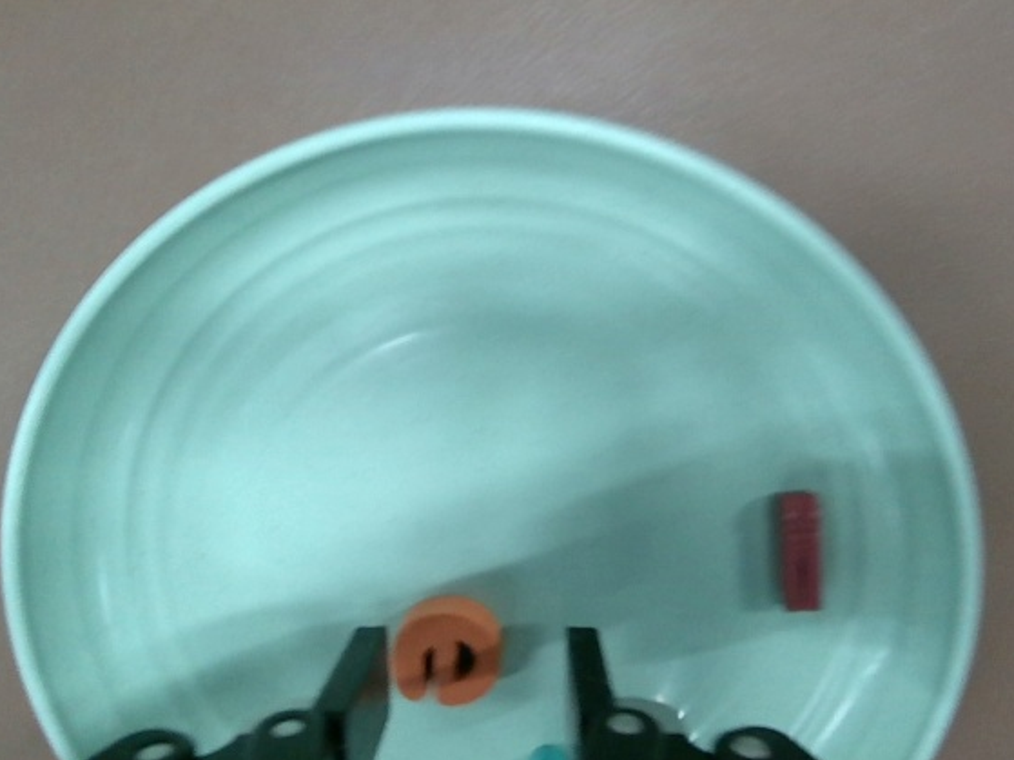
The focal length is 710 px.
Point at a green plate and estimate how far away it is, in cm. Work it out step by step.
Pixel: (151, 557)
Endpoints: (8, 468), (971, 468)
Size in the image = 971 - 8 = 963 px
True size ≈ 18.8 cm
Distance from the camera = focal length · true size / size in the image = 710 · 18.8 / 963 = 13.9 cm
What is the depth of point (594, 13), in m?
0.140
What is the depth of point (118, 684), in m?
0.152
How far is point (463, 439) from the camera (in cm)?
15.5
